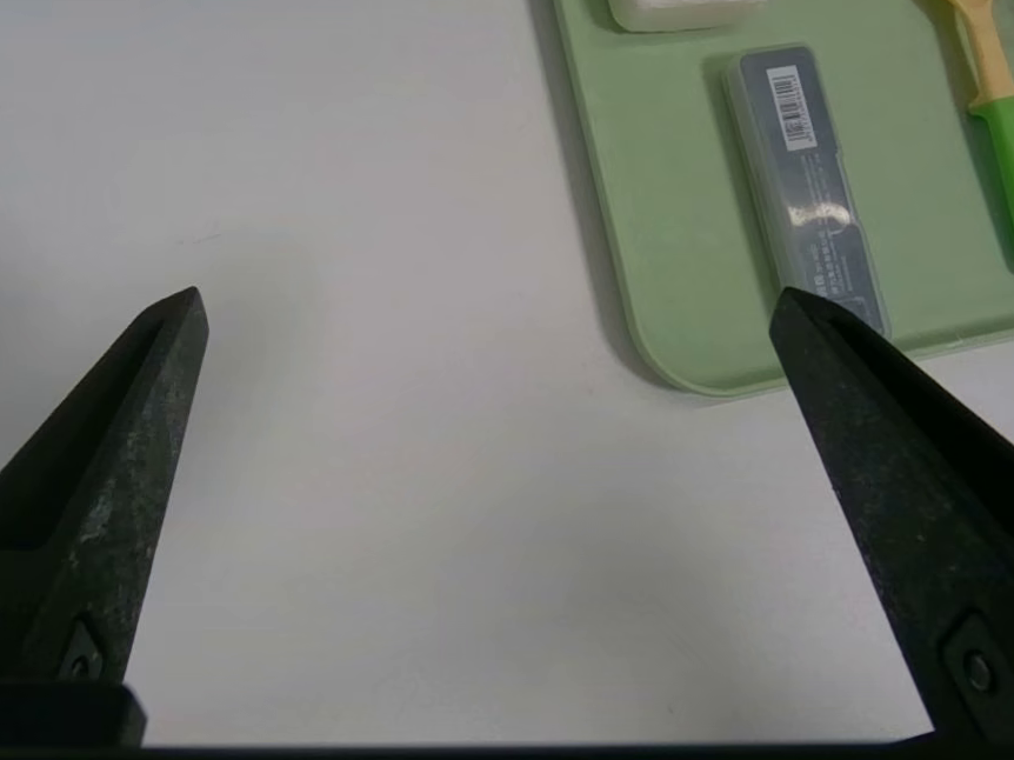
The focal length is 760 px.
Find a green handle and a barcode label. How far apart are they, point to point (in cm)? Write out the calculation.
Green handle: at (1000, 112), depth: about 31.5 cm
Barcode label: at (786, 86), depth: about 30.1 cm
Gap in the image plane: about 9.7 cm
Depth gap = 31.5 - 30.1 = 1.4 cm
Straight-line distance = sqrt(gap in the image plane^2 + depth gap^2) = sqrt(9.7^2 + 1.4^2) = 9.8 cm
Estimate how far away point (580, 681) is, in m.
0.277
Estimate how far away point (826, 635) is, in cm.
29.1
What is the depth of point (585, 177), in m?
0.303
